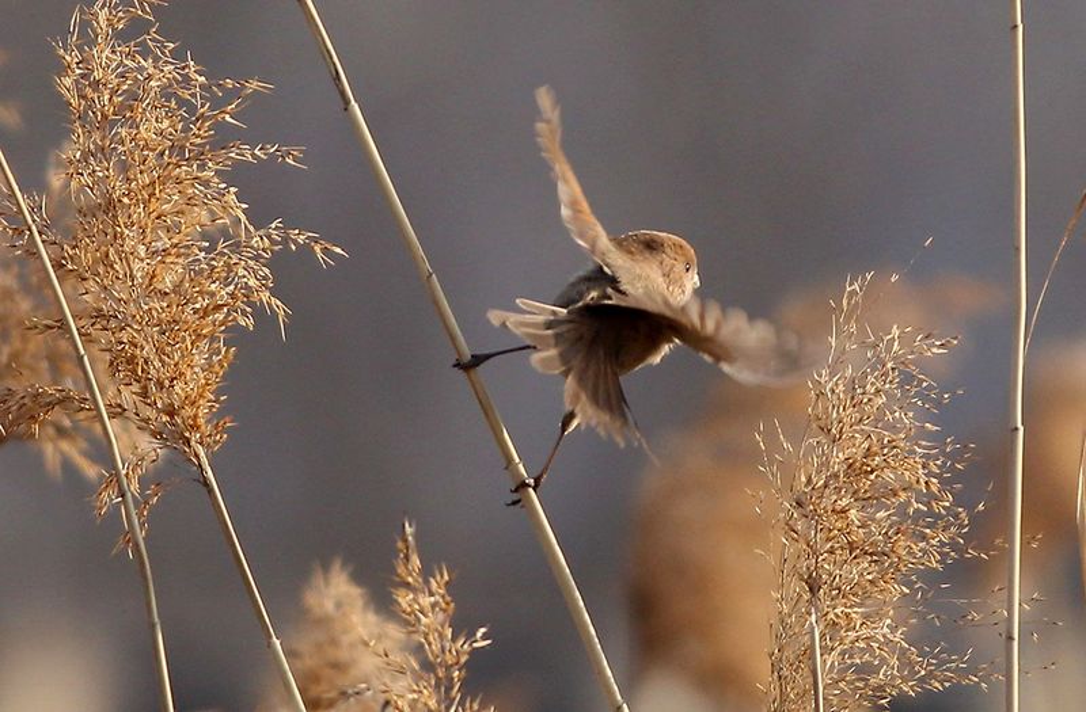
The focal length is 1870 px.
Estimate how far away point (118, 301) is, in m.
0.796
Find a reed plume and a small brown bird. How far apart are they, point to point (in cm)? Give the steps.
Reed plume: at (865, 524), depth ≈ 82.6 cm
Small brown bird: at (625, 312), depth ≈ 75.9 cm
Difference in the image plane ≈ 14.2 cm
Depth difference = 82.6 − 75.9 = 6.7 cm
Total distance = √(difference in the image plane² + depth difference²) = √(14.2² + 6.7²) = 15.7 cm
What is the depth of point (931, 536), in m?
0.825
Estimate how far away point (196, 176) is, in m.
0.821
